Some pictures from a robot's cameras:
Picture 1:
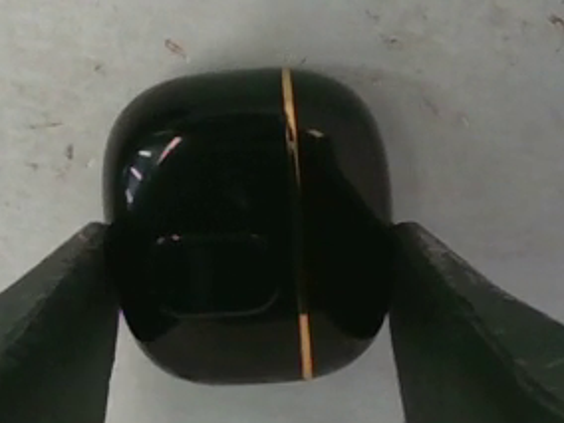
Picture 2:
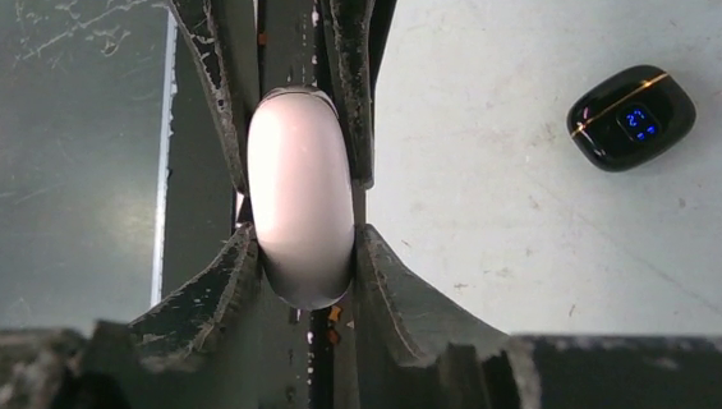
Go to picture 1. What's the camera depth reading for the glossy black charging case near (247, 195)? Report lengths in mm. ~127 mm
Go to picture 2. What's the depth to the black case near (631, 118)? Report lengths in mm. ~278 mm
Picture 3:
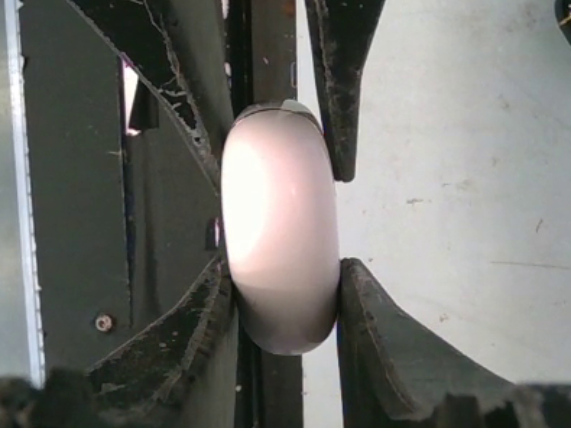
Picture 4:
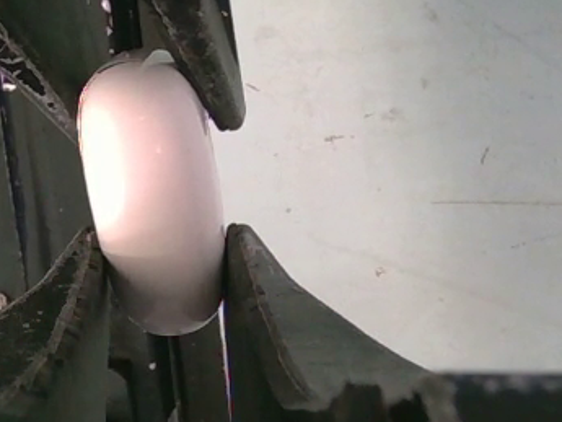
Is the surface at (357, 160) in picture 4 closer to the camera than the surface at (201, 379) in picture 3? No
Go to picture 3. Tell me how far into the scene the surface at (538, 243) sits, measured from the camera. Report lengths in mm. ~288 mm
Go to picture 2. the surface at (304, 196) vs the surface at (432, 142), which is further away The surface at (432, 142)
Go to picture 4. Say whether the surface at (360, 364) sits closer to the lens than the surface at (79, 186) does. Yes
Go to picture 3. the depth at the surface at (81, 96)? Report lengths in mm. ~331 mm
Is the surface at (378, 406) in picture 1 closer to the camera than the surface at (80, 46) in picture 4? No
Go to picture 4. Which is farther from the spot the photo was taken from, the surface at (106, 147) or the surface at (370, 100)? The surface at (370, 100)
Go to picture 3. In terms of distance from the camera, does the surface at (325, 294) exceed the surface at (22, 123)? No
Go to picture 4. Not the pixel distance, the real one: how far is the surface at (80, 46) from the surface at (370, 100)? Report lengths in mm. ~171 mm
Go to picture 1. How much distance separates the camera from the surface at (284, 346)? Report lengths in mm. ~138 mm
